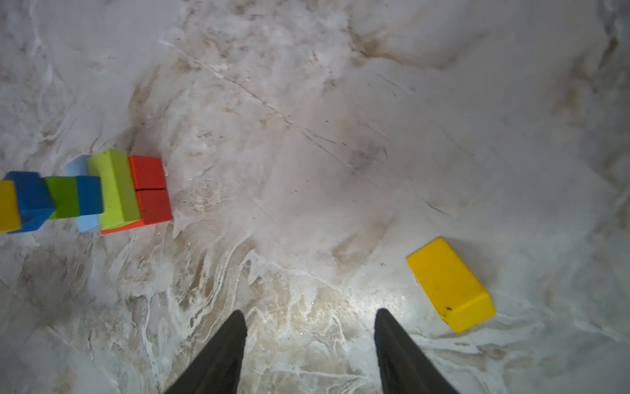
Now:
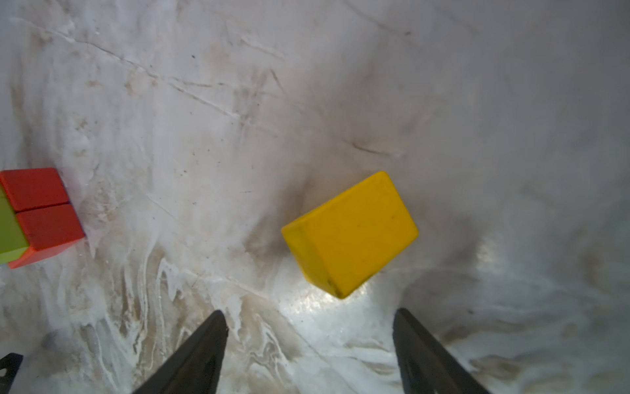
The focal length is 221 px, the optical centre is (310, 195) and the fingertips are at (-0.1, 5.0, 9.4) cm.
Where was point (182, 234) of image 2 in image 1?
[278, 235]
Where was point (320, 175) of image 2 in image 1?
[402, 216]
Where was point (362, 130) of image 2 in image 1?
[435, 197]
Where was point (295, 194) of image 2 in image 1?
[381, 225]
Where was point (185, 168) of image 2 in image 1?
[296, 189]
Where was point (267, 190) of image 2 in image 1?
[361, 218]
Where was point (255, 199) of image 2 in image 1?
[350, 221]
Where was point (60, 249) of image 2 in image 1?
[143, 225]
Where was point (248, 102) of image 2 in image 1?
[362, 160]
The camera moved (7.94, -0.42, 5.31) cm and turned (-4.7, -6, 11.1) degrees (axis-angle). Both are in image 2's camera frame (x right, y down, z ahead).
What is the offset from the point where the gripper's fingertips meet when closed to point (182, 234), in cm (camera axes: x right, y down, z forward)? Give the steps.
Same point in image 1: (278, 235)
Lens distortion: small
Without the rotation = (278, 235) rotated by (4.7, 6, -11.1) degrees = (308, 219)
Parallax in x = 308 - 182 = 126 px
Pixels from centre = 308 - 310 = -2 px
Depth = (focal length · move right - pixels from centre · move ahead) / parallax = (221 · 7.94 - (-2) · 5.31) / 126 = (1754.74 - (-10.62)) / 126 = 1765.36 / 126 = 14.0 cm
Right of the camera = (x - centre x) · depth / focal length = (182 - 310) · 14.0 / 221 = -8.1 cm
Down from the camera = (y - centre y) · depth / focal length = (234 - 195) · 14.0 / 221 = 2.5 cm
From the fingertips = (right, down, depth) - fingertips = (-8.1, 2.5, 14.0) - (-0.1, 5.0, 9.4) = (-8.0, -2.5, 4.6) cm
Would closing now pinch that exact spot? no
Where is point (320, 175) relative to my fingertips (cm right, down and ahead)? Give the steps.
Same point in image 1: (402, 216)
Lens distortion: small
Without the rotation = (402, 216) rotated by (4.7, 6, -11.1) degrees = (431, 177)
Parallax in x = 431 - 320 = 111 px
Pixels from centre = 431 - 310 = 121 px
Depth = (focal length · move right - pixels from centre · move ahead) / parallax = (221 · 7.94 - 121 · 5.31) / 111 = (1754.74 - 642.51) / 111 = 1112.23 / 111 = 10.0 cm
Right of the camera = (x - centre x) · depth / focal length = (320 - 310) · 10.0 / 221 = 0.5 cm
Down from the camera = (y - centre y) · depth / focal length = (175 - 195) · 10.0 / 221 = -0.9 cm
From the fingertips = (right, down, depth) - fingertips = (0.5, -0.9, 10.0) - (-0.1, 5.0, 9.4) = (0.6, -5.9, 0.6) cm
Would closing now pinch that exact spot? no
